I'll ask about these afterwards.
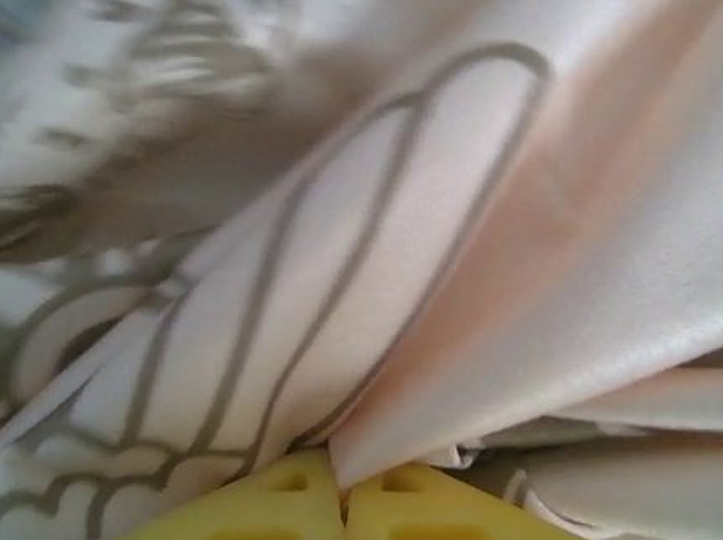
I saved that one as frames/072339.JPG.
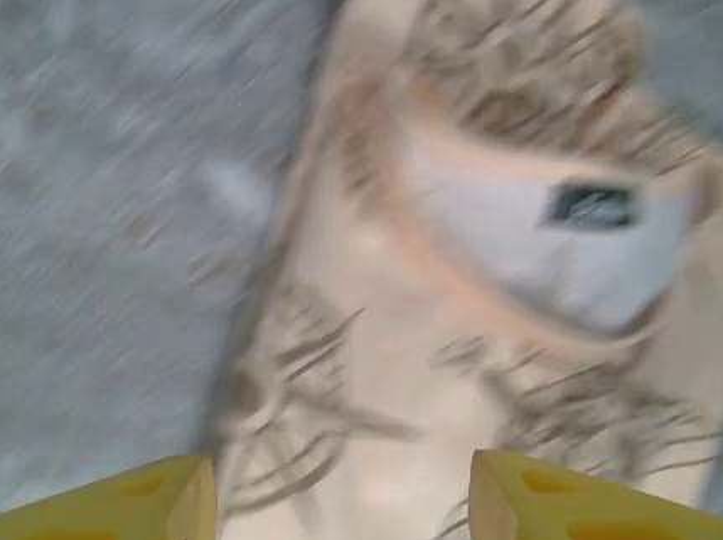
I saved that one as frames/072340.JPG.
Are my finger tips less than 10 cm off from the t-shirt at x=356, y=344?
no
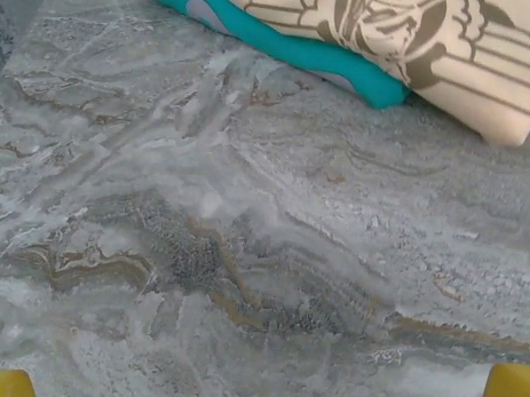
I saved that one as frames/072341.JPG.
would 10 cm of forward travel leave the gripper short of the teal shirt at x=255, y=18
yes
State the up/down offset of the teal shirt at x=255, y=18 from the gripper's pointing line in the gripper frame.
up: 6.8 cm
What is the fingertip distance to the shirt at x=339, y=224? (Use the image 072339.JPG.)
4.3 cm
